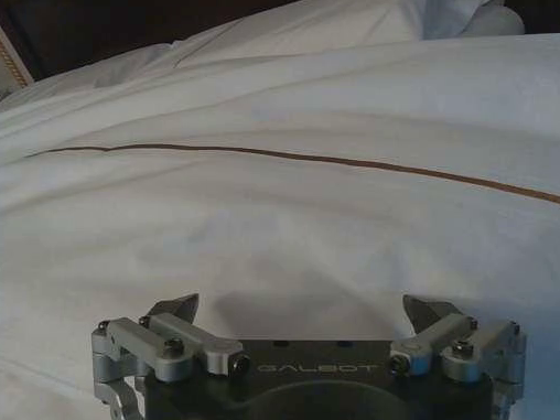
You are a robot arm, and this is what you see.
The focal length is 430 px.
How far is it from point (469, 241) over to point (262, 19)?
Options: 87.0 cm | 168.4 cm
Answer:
87.0 cm
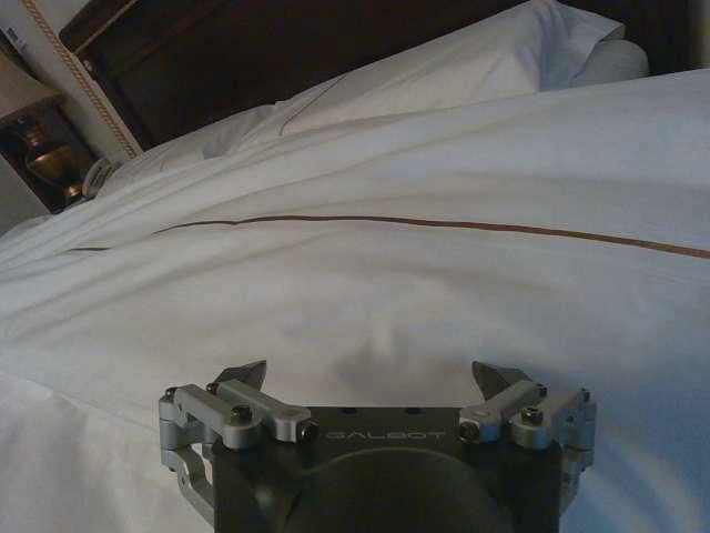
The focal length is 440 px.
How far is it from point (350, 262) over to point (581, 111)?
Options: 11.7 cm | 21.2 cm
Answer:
21.2 cm
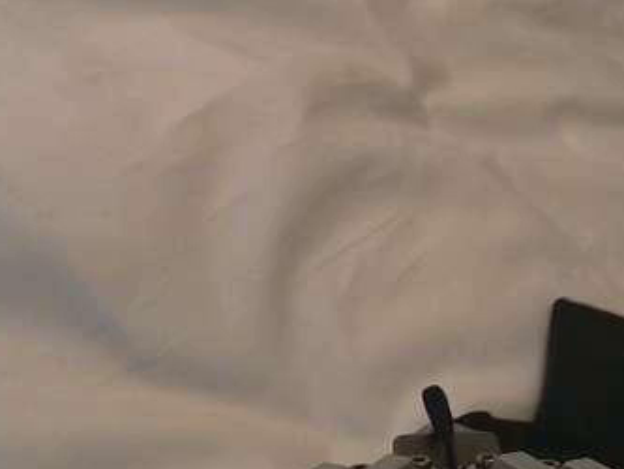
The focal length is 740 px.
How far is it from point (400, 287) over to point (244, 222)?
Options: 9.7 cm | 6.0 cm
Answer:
6.0 cm
